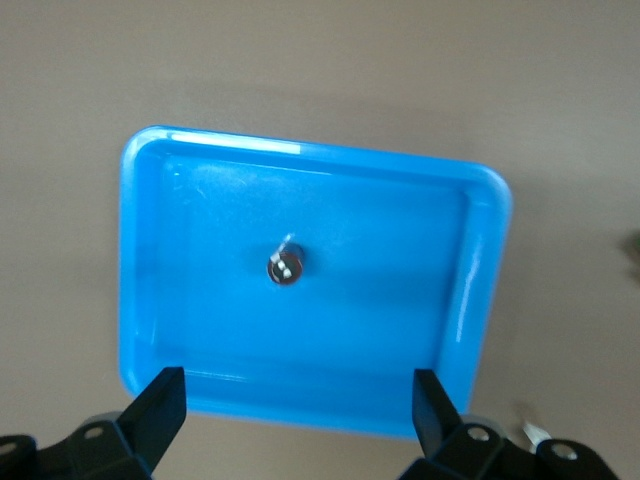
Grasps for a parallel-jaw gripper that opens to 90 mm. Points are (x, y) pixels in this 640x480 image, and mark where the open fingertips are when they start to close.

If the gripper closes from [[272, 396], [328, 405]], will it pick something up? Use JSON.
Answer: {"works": false, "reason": "too_narrow"}

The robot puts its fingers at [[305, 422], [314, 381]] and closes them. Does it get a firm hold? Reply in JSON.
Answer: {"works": true}

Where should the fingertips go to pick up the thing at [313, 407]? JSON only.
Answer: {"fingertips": [[297, 429], [306, 372]]}

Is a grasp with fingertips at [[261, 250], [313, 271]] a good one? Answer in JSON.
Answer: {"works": true}

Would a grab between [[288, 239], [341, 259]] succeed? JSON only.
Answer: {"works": false, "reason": "finger_hits_object"}

